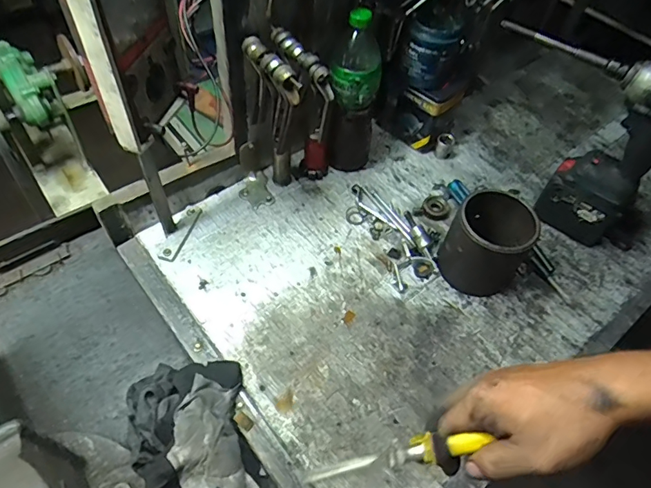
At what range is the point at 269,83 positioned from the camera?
1.934 ft

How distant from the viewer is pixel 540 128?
94.0 cm

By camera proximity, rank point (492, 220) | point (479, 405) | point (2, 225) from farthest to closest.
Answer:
point (2, 225), point (492, 220), point (479, 405)

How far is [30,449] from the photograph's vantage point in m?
0.415

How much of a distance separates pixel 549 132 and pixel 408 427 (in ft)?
2.202

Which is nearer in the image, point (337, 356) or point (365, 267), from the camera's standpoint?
point (337, 356)

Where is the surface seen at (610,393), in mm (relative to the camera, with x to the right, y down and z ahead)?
(198, 104, 322)

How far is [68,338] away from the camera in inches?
26.11

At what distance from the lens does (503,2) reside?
77.9cm

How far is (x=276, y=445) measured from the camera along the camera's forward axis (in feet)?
1.866

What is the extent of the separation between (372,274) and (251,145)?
0.286 meters

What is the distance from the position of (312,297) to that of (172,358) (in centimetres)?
21.6

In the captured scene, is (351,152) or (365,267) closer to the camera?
(365,267)

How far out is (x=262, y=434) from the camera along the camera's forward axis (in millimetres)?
575

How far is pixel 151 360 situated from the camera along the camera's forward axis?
0.651 metres

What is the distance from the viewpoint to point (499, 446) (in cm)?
34.4

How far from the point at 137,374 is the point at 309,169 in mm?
422

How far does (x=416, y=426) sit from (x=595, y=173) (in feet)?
1.475

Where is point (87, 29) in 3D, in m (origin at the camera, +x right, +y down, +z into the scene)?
(-0.199, -0.179, 0.388)

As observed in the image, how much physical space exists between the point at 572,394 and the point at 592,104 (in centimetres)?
86.5

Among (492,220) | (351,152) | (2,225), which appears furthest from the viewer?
(2,225)

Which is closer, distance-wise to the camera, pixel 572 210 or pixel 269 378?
pixel 269 378

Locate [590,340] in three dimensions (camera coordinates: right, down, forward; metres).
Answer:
(0.389, 0.141, 0.681)
